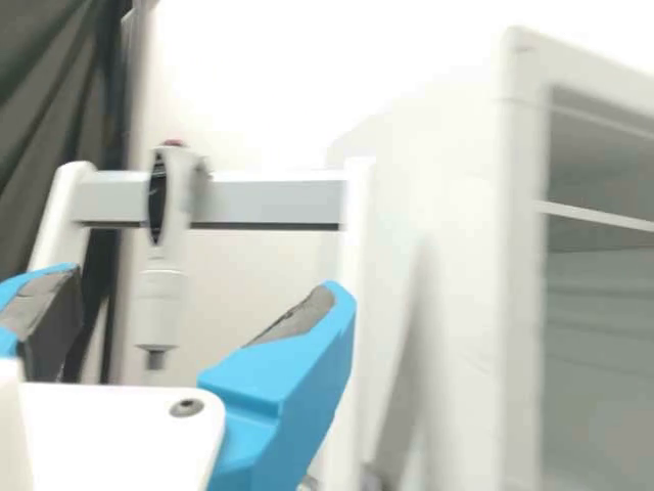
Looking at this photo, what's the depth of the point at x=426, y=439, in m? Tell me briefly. In camera coordinates, the point at x=426, y=439 has a depth of 0.360 metres.
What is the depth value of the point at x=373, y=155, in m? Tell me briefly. The distance from the camera to the point at x=373, y=155 is 0.491 metres.
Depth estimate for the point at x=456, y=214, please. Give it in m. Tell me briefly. The depth of the point at x=456, y=214 is 0.345 metres.
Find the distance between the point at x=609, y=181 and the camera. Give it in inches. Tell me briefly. Looking through the camera, the point at x=609, y=181 is about 21.0 inches away.
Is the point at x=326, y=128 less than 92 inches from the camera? yes
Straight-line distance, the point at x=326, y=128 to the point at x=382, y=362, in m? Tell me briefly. The distance separating the point at x=326, y=128 and the point at x=382, y=362 is roughly 0.783 metres.
